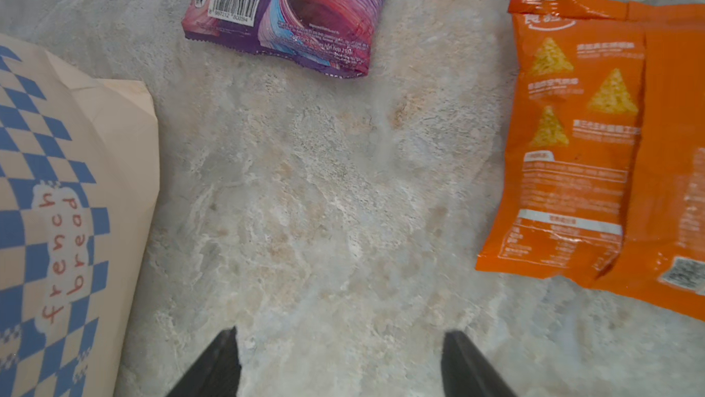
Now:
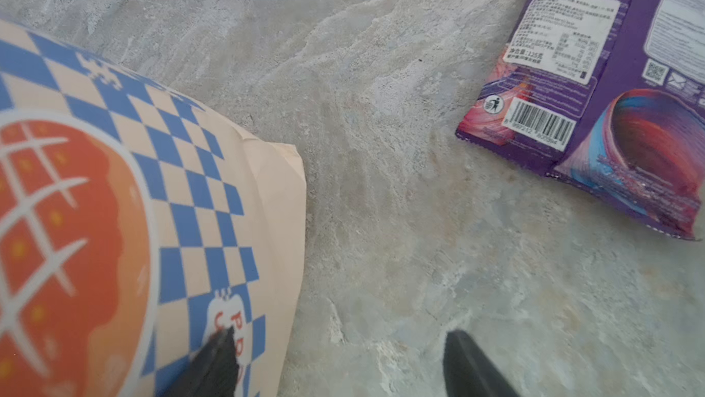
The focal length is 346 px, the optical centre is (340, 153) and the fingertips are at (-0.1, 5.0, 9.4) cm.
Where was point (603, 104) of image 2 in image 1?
out of view
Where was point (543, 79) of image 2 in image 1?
out of view
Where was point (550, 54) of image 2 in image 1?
out of view
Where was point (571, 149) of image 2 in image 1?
[258, 22]
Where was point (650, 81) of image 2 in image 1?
out of view
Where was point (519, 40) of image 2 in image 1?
out of view
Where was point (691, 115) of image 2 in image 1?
out of view
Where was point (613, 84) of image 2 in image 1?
out of view
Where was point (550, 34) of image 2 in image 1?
out of view
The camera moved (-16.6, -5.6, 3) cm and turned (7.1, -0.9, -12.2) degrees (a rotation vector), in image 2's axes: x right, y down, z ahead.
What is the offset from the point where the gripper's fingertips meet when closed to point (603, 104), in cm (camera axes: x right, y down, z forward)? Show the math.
Same point in image 1: out of view, so can't triangulate
Depth ≈ 20.0 cm
Right of the camera ≈ 15.3 cm
Down from the camera ≈ -2.7 cm
Offset = (right, down, depth) - fingertips = (15.3, -2.7, 20.0) - (-0.1, 5.0, 9.4) = (15.4, -7.7, 10.6) cm
Would the fingertips close on that exact spot? no
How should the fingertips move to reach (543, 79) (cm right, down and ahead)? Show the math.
Same point in image 1: out of view, so can't triangulate
Depth ≈ 21.0 cm
Right of the camera ≈ 12.4 cm
Down from the camera ≈ -4.2 cm
Offset = (right, down, depth) - fingertips = (12.4, -4.2, 21.0) - (-0.1, 5.0, 9.4) = (12.5, -9.2, 11.6) cm
Would the fingertips close on that exact spot? no
